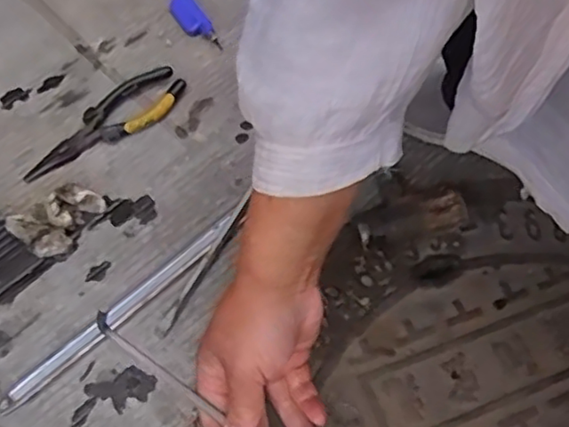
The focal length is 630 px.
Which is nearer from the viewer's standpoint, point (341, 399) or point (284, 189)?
point (284, 189)

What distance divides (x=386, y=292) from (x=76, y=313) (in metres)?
0.265

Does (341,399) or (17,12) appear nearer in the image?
(341,399)

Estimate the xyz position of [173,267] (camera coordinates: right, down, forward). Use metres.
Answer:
(-0.096, 0.047, 0.548)

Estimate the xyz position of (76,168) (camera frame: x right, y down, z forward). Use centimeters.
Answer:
(-19.6, -4.2, 60.4)

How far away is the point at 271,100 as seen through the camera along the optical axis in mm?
345

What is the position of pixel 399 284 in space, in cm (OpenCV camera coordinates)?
(10.2, 6.3, 55.7)

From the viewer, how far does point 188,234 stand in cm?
56.6

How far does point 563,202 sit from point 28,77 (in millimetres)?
528

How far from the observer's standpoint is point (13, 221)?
549 mm

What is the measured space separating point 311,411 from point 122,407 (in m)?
0.161

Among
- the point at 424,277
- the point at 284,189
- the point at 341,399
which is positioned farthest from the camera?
the point at 424,277

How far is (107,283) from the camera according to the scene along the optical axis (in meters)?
0.546

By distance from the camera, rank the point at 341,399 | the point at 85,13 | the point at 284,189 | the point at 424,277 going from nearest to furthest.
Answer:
the point at 284,189, the point at 341,399, the point at 424,277, the point at 85,13

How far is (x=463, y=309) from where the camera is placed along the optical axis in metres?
0.547

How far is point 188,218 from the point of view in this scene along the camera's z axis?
578mm

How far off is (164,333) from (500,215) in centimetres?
32.4

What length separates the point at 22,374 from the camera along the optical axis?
0.504 metres

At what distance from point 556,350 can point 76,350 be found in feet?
1.311

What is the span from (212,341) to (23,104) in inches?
14.91

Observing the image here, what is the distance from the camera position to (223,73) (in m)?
0.666

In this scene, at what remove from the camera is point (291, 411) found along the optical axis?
0.439 meters
